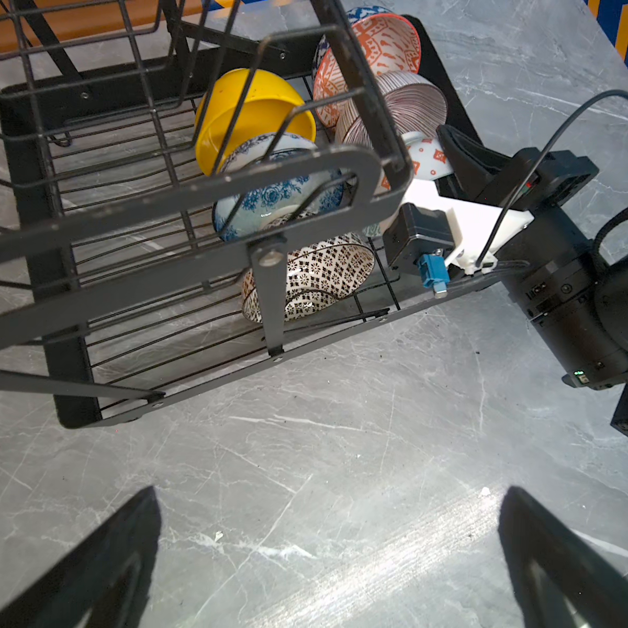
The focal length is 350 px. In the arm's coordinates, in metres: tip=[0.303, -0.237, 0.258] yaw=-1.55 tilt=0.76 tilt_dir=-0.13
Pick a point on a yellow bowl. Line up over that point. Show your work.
Yellow bowl: at (273, 97)
Where the gripper would land: (292, 446)
Error right in the picture ≈ -0.026 m
Error up in the picture ≈ 0.250 m
Picture right, in the arm's axes = (cos(yaw), sin(yaw)) = (cos(-1.55), sin(-1.55)) = (0.021, -1.000)
Picture up, in the arm's axes = (-sin(yaw), cos(yaw)) = (1.000, 0.021)
Move = error right × picture right + error up × picture up = -0.026 × (0.021, -1.000) + 0.250 × (1.000, 0.021) = (0.249, 0.031) m
New position = tip + move = (0.303, -0.237) + (0.249, 0.031) = (0.552, -0.206) m
Length of the move = √(0.249² + 0.031²) = 0.251 m
Lined up before the move (within 0.02 m)? 0.251 ≥ 0.02, so no
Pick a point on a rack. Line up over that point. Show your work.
Rack: at (95, 177)
Where the gripper would land: (292, 446)
Error right in the picture ≈ -0.205 m
Error up in the picture ≈ 0.244 m
Picture right, in the arm's axes = (cos(yaw), sin(yaw)) = (cos(-1.55), sin(-1.55)) = (0.021, -1.000)
Picture up, in the arm's axes = (-sin(yaw), cos(yaw)) = (1.000, 0.021)
Move = error right × picture right + error up × picture up = -0.205 × (0.021, -1.000) + 0.244 × (1.000, 0.021) = (0.240, 0.210) m
New position = tip + move = (0.303, -0.237) + (0.240, 0.210) = (0.543, -0.027) m
Length of the move = √(0.240² + 0.210²) = 0.319 m
Lined up before the move (within 0.02 m)? 0.319 ≥ 0.02, so no
